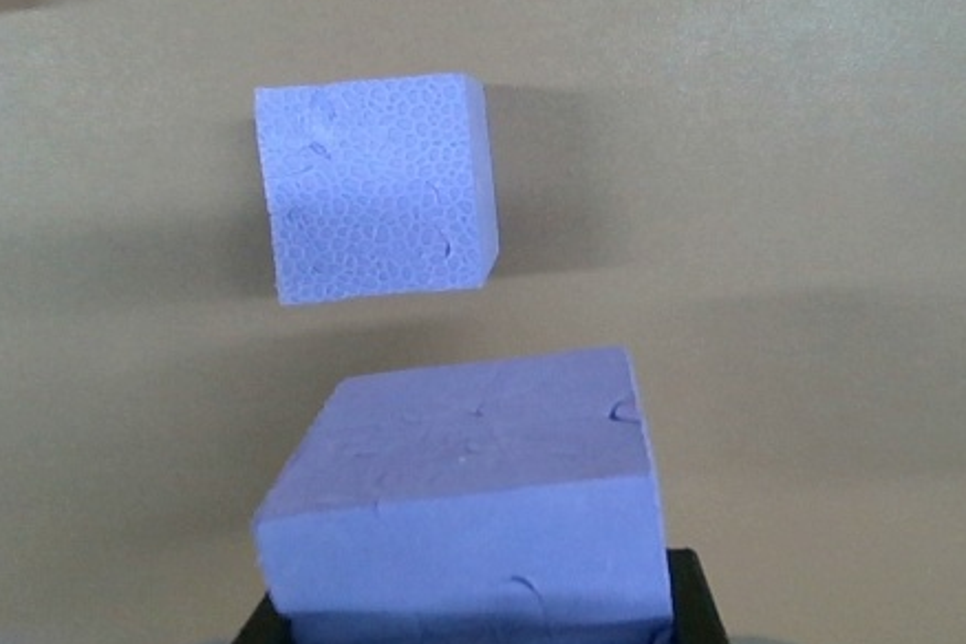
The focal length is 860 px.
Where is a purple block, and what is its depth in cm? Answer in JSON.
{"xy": [378, 166], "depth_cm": 23.7}
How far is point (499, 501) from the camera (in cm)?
11.7
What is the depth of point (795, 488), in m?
0.319
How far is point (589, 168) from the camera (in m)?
0.299
